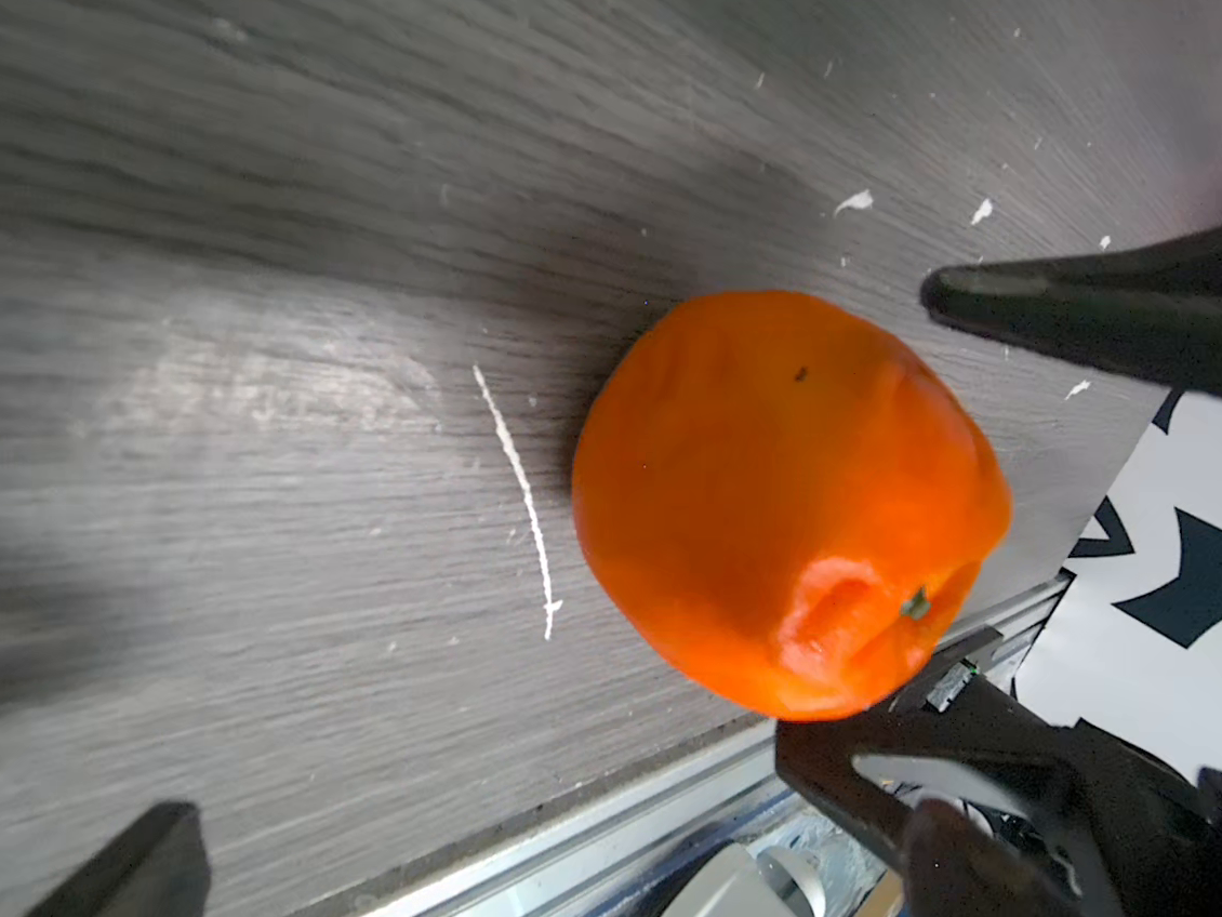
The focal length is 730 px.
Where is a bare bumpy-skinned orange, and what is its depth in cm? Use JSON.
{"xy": [793, 503], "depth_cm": 10.9}
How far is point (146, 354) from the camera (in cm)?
9.1
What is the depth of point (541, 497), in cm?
15.2
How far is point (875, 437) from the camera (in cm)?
11.0
